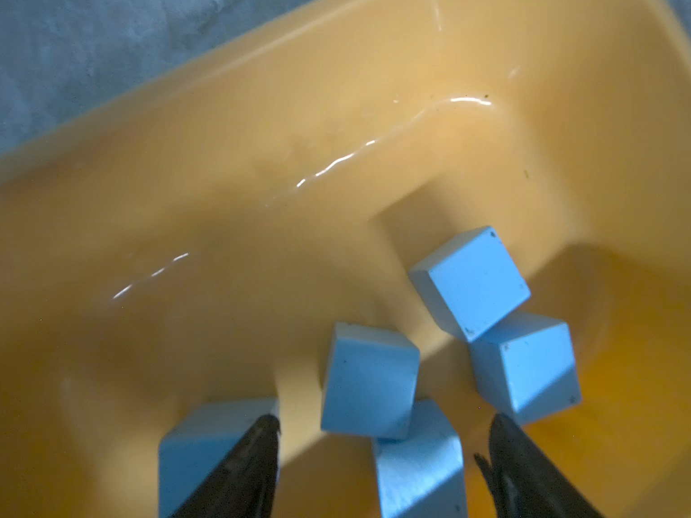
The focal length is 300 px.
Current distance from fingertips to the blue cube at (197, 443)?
6.0 cm
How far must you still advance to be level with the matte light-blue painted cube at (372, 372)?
1.5 cm
